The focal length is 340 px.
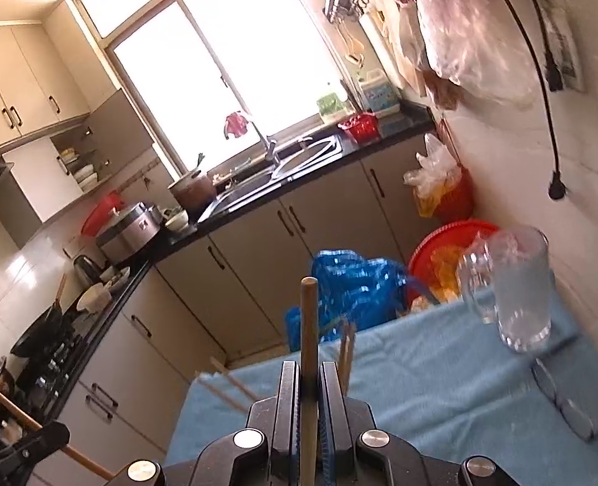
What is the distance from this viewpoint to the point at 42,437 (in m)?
0.143

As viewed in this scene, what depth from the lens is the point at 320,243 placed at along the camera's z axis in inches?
58.90

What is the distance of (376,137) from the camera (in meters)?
1.322

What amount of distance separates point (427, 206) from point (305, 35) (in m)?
1.221

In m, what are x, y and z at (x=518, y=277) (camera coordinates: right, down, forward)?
(0.252, 0.033, 0.333)

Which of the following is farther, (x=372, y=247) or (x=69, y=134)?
(x=69, y=134)

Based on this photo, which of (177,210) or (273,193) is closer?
(273,193)

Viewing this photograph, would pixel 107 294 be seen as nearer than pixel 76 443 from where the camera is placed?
No

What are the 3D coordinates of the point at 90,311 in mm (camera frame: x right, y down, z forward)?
(-965, 288, 1338)

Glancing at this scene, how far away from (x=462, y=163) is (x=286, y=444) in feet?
3.963

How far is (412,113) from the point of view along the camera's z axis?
1377 millimetres

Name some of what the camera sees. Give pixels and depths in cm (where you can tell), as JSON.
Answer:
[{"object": "lighter wooden chopstick", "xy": [308, 344], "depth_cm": 11.1}, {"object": "glass mug", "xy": [521, 288]}]

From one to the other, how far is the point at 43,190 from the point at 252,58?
51.24 inches

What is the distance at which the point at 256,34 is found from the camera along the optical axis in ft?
5.413

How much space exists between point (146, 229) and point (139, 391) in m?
0.788

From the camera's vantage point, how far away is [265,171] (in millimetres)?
1772

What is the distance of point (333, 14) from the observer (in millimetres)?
1301

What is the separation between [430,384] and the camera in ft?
1.353
